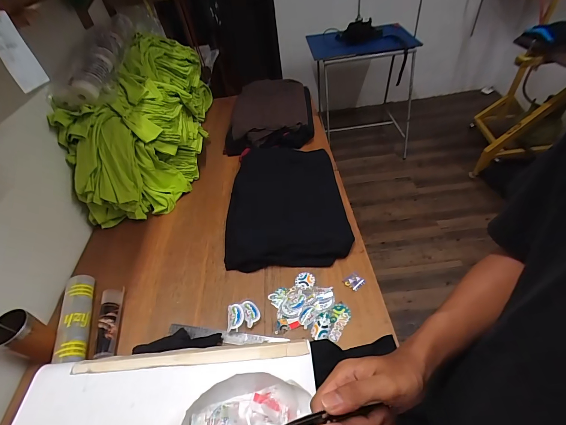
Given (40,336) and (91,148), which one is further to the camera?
(91,148)

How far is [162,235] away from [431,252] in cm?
152.7

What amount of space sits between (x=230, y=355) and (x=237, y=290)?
0.275 metres

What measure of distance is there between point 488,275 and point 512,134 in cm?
220.3

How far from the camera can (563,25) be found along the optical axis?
5.367 ft

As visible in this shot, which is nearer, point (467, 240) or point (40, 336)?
point (40, 336)

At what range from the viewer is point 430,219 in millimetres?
1963

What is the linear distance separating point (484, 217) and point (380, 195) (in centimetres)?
67.0

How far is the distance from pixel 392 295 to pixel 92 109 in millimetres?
1574

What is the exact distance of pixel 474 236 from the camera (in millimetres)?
1817

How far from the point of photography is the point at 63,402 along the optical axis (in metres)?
0.488

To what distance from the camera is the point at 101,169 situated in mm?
916

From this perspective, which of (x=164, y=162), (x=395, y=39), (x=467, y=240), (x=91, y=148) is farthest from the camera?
(x=395, y=39)

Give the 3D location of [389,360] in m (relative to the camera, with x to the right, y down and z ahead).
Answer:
(0.111, 0.154, 0.303)

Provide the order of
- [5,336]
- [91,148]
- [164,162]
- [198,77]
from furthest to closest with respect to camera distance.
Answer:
1. [198,77]
2. [164,162]
3. [91,148]
4. [5,336]

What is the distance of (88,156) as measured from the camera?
0.913 metres

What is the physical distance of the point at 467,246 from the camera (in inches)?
69.79

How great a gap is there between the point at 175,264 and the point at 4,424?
0.477m

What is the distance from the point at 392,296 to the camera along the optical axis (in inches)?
62.38

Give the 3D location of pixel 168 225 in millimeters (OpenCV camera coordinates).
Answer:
(-391, 44, 998)

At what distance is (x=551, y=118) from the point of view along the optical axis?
201.3 cm

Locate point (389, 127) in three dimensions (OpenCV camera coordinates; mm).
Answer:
(966, -773, 2655)

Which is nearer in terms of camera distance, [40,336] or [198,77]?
[40,336]
